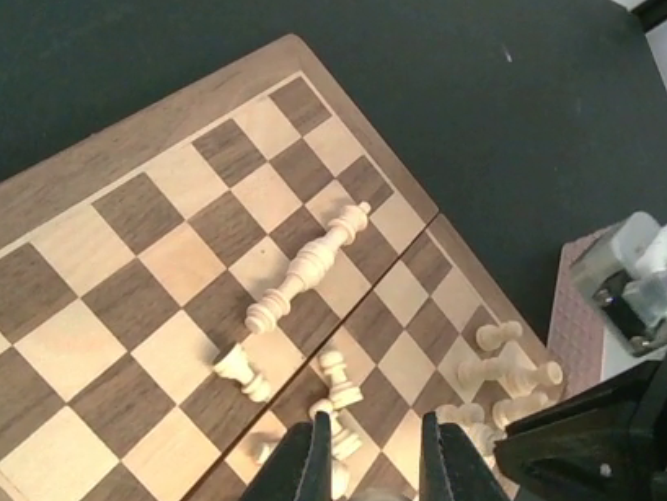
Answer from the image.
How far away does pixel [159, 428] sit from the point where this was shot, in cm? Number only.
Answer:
26.5
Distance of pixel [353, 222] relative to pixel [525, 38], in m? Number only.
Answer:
0.369
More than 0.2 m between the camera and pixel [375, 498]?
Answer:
no
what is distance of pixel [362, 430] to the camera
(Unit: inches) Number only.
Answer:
12.5
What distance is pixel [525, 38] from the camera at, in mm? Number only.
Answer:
604
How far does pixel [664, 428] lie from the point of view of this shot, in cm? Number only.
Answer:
22.2
